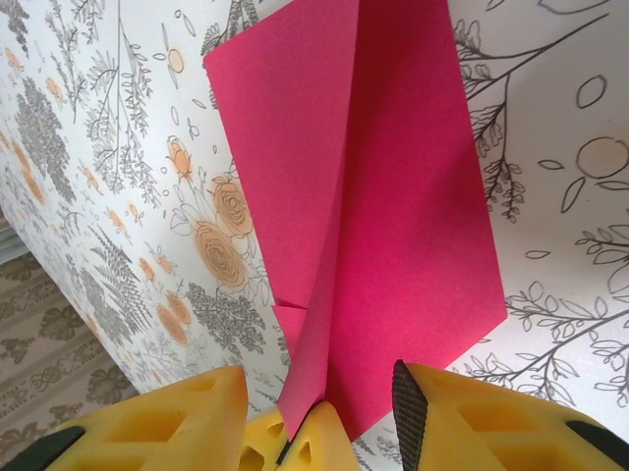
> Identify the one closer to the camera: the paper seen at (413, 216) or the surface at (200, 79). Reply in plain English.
Of the two, the paper seen at (413, 216) and the surface at (200, 79), the one nearest the camera is the paper seen at (413, 216).
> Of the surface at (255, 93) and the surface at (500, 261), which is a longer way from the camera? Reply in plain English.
Of the surface at (255, 93) and the surface at (500, 261), the one with the larger depth is the surface at (255, 93).
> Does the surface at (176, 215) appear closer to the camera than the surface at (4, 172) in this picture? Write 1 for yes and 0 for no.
1
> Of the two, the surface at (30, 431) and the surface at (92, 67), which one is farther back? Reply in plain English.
As for the surface at (30, 431) and the surface at (92, 67), the farther away is the surface at (30, 431).
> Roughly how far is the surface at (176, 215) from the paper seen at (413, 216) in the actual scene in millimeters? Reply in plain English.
The direct distance between the surface at (176, 215) and the paper seen at (413, 216) works out to 156 mm.
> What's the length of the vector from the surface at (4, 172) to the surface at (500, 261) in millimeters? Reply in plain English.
The real-world distance between the surface at (4, 172) and the surface at (500, 261) is approximately 574 mm.
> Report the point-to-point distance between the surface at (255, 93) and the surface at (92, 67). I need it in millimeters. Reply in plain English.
The surface at (92, 67) lies at a distance from the surface at (255, 93) of about 130 mm.
